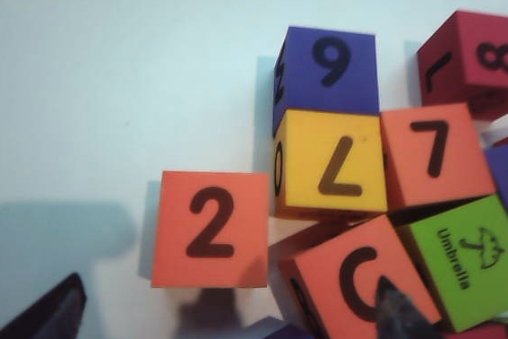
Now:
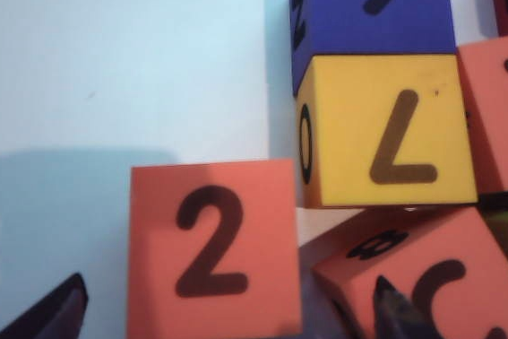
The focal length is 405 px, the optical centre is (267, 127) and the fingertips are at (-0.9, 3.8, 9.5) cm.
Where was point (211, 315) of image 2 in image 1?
[208, 270]
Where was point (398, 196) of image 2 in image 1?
[335, 203]
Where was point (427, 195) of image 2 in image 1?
[355, 204]
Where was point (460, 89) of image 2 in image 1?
[380, 138]
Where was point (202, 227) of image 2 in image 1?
[206, 213]
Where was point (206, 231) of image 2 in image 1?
[209, 215]
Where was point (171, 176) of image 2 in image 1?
[189, 178]
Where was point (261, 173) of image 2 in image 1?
[247, 181]
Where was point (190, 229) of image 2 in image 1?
[198, 213]
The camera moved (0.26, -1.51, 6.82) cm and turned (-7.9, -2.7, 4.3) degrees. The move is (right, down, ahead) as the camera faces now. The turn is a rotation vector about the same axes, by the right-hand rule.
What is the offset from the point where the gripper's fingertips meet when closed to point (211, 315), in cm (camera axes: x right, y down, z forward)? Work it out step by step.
In image 1: (208, 270)
Lens distortion: small
Without the rotation = (208, 270) rotated by (7.9, 2.7, -4.3) degrees = (238, 212)
Disparity in y = 212 - 315 = -103 px
Pixels from centre = 212 - 127 = 85 px
Depth = (focal length * move down - pixels from centre * move ahead) / disparity = (405 * (-1.51) - 85 * 6.82) / (-103) = (-611.55 - 579.7) / (-103) = -1191.25 / (-103) = 11.6 cm
Right of the camera = (x - centre x) * depth / focal length = (211 - 267) * 11.6 / 405 = -1.6 cm
Down from the camera = (y - centre y) * depth / focal length = (315 - 127) * 11.6 / 405 = 5.4 cm
From the fingertips = (right, down, depth) - fingertips = (-1.6, 5.4, 11.6) - (-0.9, 3.8, 9.5) = (-0.7, 1.6, 2.1) cm
Is that point where the fingertips would close? no
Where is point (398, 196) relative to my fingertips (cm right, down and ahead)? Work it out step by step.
In image 1: (335, 203)
Lens distortion: small
Without the rotation = (335, 203) rotated by (7.9, 2.7, -4.3) degrees = (357, 141)
Disparity in y = 141 - 196 = -55 px
Pixels from centre = 141 - 127 = 14 px
Depth = (focal length * move down - pixels from centre * move ahead) / disparity = (405 * (-1.51) - 14 * 6.82) / (-55) = (-611.55 - 95.48) / (-55) = -707.03 / (-55) = 12.9 cm
Right of the camera = (x - centre x) * depth / focal length = (398 - 267) * 12.9 / 405 = 4.2 cm
Down from the camera = (y - centre y) * depth / focal length = (196 - 127) * 12.9 / 405 = 2.2 cm
From the fingertips = (right, down, depth) - fingertips = (4.2, 2.2, 12.9) - (-0.9, 3.8, 9.5) = (5.1, -1.6, 3.4) cm
Is that point where the fingertips would close? no
